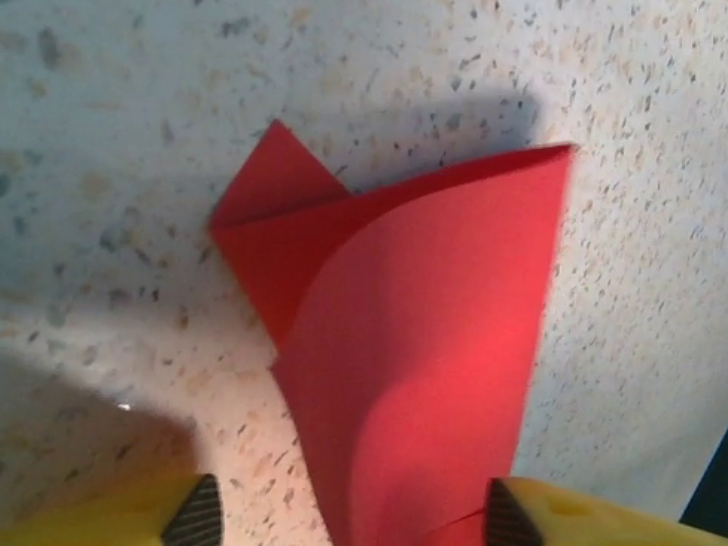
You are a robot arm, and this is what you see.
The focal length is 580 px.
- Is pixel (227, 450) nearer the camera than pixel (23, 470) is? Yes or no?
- no
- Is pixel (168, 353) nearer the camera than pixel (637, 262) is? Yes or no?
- yes
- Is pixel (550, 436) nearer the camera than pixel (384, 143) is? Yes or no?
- no
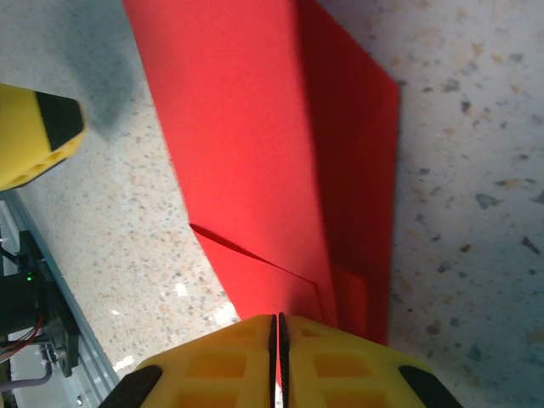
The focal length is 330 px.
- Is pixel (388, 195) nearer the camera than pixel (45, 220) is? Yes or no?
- yes
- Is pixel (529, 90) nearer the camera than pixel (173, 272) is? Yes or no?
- yes
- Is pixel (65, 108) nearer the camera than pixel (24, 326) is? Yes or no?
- yes
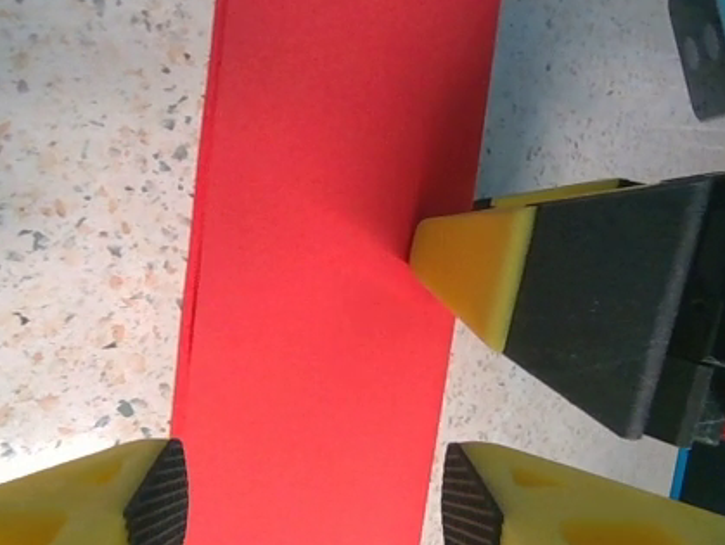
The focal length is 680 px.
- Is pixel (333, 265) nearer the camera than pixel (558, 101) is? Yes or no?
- yes
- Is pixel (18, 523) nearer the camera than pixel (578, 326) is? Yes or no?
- yes
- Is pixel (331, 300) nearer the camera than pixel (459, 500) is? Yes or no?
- no
